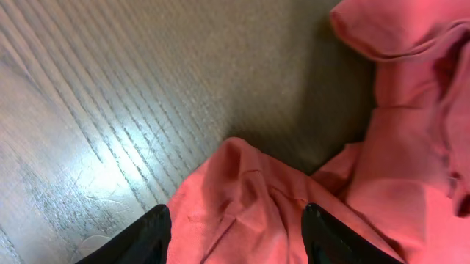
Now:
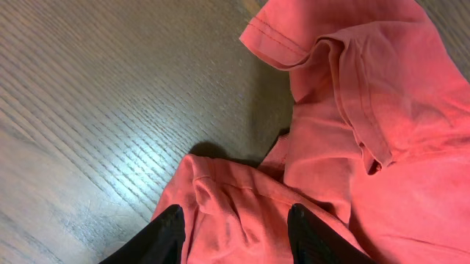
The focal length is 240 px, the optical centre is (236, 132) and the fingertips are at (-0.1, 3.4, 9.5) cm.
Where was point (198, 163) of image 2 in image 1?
[249, 152]
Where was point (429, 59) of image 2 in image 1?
out of view
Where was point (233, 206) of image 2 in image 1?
[283, 219]
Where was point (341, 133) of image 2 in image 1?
[434, 155]
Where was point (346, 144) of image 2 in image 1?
[437, 171]
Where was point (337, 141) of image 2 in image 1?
[427, 164]
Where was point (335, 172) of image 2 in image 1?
[417, 204]
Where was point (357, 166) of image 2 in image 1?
[444, 203]
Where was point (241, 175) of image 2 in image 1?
[294, 182]
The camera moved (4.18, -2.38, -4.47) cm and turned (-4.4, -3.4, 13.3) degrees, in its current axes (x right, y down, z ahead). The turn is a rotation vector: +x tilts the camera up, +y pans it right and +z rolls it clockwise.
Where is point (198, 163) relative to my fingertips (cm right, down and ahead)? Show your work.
Same point in image 1: (249, 152)
Lens distortion: small
With the camera's turn undone = (249, 152) rotated by (4.4, 3.4, -13.3) degrees = (265, 129)
Parallax in x = 265 - 198 = 67 px
Pixels from centre = 265 - 236 = 29 px
Depth = (focal length × move right - pixels from centre × move ahead) / parallax = (240 × 4.18 - 29 × (-4.47)) / 67 = (1003.2 - (-129.63)) / 67 = 1132.83 / 67 = 16.9 cm
Right of the camera = (x - centre x) × depth / focal length = (198 - 236) × 16.9 / 240 = -2.7 cm
Down from the camera = (y - centre y) × depth / focal length = (163 - 132) × 16.9 / 240 = 2.2 cm
Offset = (right, down, depth) - fingertips = (-2.7, 2.2, 16.9) - (-0.1, 3.4, 9.5) = (-2.6, -1.2, 7.4) cm
Would the fingertips close on that exact spot? no
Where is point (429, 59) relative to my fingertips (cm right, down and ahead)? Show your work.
Same point in image 1: out of view, so can't triangulate
Depth by eye ≈ 17.8 cm
Right of the camera ≈ 14.5 cm
Down from the camera ≈ -5.6 cm
Offset = (right, down, depth) - fingertips = (14.5, -5.6, 17.8) - (-0.1, 3.4, 9.5) = (14.6, -9.0, 8.3) cm
Would the fingertips close on that exact spot? no
